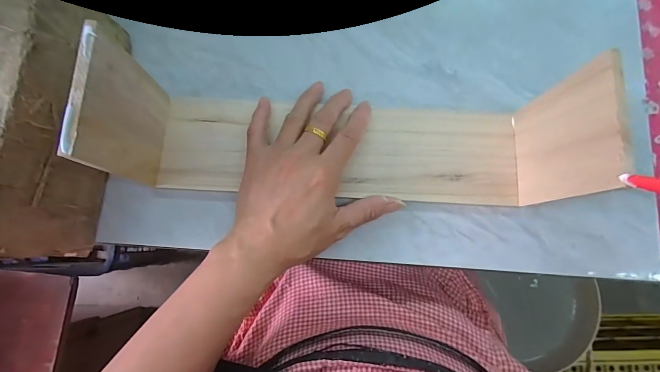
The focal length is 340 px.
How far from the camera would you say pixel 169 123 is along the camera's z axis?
12.37 inches

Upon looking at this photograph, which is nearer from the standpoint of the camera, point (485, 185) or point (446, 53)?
point (485, 185)

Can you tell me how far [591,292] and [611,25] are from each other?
481 millimetres

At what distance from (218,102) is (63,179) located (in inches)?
5.54

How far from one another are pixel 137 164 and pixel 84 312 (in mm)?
657

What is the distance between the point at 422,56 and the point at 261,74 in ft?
0.529

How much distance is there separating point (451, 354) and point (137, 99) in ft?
1.086

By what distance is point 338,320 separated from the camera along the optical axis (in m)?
0.316

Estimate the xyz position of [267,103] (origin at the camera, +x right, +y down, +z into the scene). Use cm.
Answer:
(-5.7, -7.6, 31.5)

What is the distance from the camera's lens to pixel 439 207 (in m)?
0.314

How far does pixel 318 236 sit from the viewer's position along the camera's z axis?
27.3 centimetres

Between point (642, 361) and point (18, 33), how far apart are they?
1.020 meters

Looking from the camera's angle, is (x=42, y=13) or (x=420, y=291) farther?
(x=420, y=291)

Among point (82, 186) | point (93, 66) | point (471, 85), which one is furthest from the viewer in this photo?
point (471, 85)

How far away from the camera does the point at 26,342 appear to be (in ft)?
1.660

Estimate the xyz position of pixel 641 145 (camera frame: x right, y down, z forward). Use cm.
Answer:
(30.0, -3.9, 32.7)

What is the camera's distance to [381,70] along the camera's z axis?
33.6 cm

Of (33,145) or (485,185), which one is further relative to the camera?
(485,185)

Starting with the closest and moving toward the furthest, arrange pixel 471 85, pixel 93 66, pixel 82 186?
pixel 93 66 → pixel 82 186 → pixel 471 85

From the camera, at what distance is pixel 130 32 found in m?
0.335

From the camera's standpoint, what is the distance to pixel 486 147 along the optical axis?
0.311 meters

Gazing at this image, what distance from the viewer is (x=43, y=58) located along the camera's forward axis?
0.238 metres

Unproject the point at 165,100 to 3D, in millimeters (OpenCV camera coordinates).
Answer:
(-150, -78, 311)
